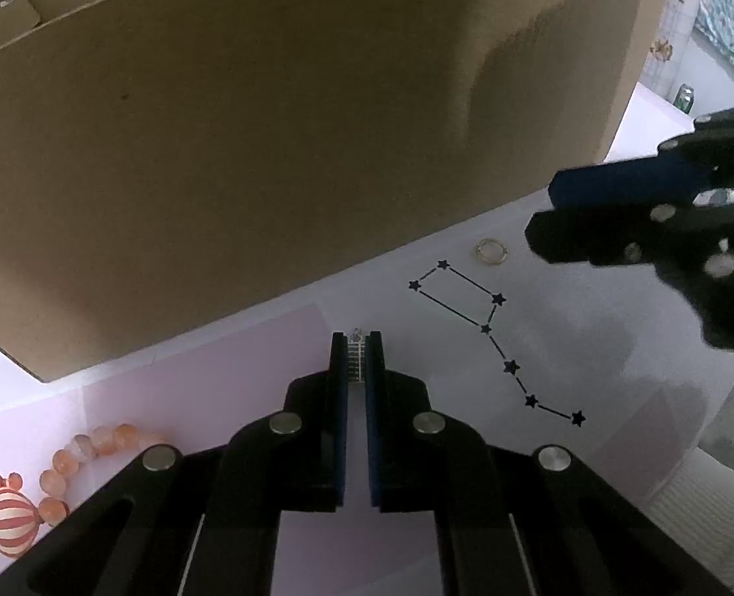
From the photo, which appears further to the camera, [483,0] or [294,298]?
[294,298]

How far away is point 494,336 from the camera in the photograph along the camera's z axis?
129 mm

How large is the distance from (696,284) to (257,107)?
0.096 m

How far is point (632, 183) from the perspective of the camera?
0.099 m

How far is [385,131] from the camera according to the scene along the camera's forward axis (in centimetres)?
9.8

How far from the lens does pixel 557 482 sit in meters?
0.059

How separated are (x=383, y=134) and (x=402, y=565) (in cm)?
11.4

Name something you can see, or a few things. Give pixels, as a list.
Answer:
- small silver trinket (356,355)

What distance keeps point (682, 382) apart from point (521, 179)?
0.344 ft

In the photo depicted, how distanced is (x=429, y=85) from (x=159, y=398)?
0.122 meters

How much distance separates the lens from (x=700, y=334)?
0.126 metres

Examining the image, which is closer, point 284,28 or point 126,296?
point 284,28

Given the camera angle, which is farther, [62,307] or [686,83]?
[686,83]

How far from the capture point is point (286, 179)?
3.76 inches

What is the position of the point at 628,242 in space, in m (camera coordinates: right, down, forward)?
(0.064, -0.011, 0.083)

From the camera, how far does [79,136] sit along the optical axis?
0.195ft

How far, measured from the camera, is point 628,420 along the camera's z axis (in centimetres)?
11.1

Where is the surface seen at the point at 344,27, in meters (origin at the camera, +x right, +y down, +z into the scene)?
(-0.004, -0.054, 0.068)
